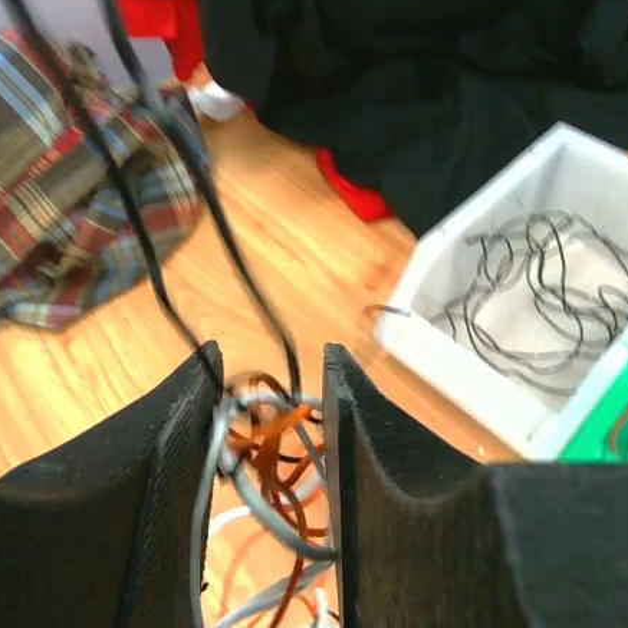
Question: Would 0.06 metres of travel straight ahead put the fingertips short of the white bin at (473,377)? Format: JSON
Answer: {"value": true}

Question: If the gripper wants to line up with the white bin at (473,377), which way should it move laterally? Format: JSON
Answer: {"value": "right"}

